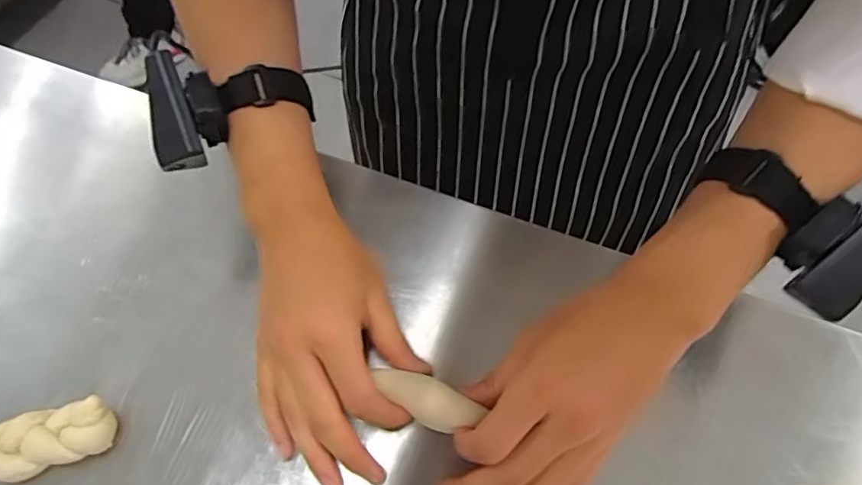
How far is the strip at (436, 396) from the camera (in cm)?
34.5
